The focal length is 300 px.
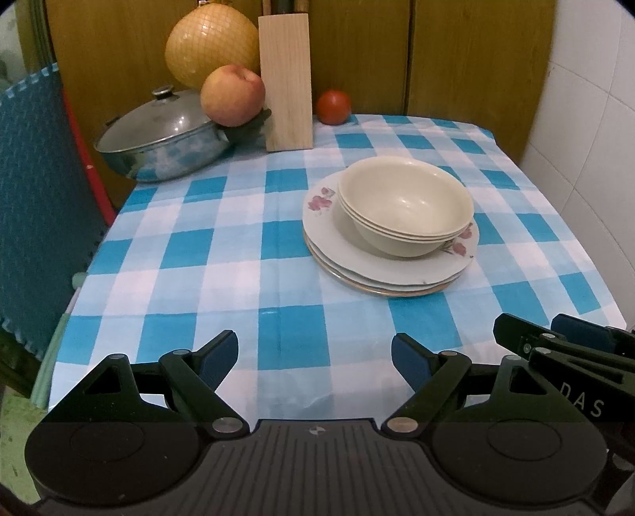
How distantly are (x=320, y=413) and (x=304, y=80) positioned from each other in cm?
41.5

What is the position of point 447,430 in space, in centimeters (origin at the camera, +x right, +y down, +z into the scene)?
(2.9, 3.6, 5.5)

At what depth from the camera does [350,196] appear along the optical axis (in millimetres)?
247

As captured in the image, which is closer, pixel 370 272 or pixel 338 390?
pixel 338 390

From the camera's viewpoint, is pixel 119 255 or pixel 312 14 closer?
pixel 119 255

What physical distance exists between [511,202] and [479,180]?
0.062 m

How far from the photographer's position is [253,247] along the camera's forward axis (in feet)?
0.982

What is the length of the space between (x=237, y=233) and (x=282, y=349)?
0.147m

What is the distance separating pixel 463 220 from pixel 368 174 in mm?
100

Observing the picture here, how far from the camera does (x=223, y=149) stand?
40.0 centimetres

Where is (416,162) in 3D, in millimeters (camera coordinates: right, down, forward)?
(97, -105, 270)

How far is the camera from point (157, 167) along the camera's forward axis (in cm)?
35.3

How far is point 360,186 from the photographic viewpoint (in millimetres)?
264

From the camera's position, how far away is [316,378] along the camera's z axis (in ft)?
0.687

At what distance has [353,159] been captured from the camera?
417 mm

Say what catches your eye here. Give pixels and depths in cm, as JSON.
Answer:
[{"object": "plates", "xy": [381, 262], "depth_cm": 24.4}]

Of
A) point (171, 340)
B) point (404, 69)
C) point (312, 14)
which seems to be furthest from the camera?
point (404, 69)

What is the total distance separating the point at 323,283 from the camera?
10.51 inches
